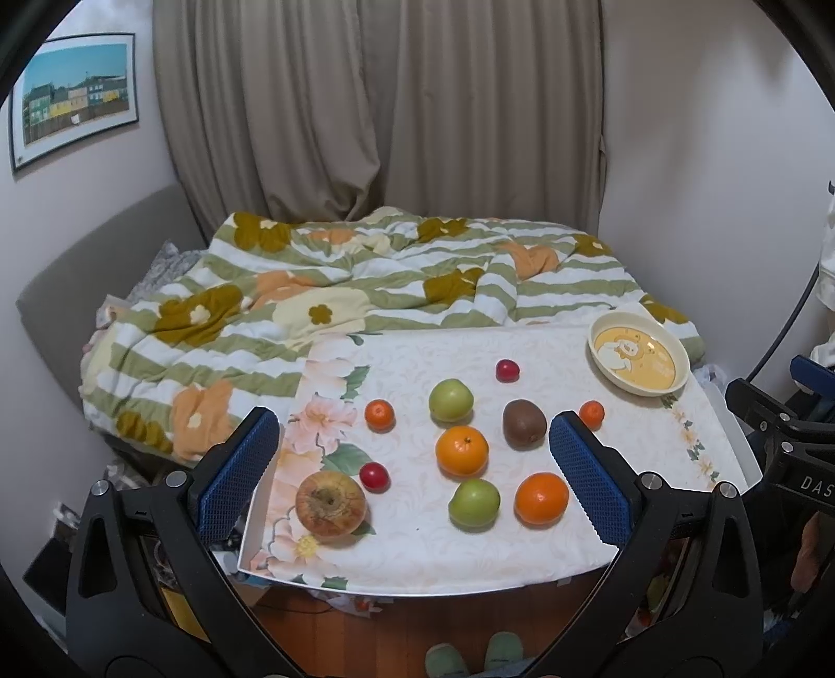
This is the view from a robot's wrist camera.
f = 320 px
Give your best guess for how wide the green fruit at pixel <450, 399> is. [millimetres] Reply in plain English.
Roughly 54 mm.
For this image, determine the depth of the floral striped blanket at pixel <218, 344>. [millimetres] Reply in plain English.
Depth: 803 mm.
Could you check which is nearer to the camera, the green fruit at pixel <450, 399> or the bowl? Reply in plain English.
That's the green fruit.
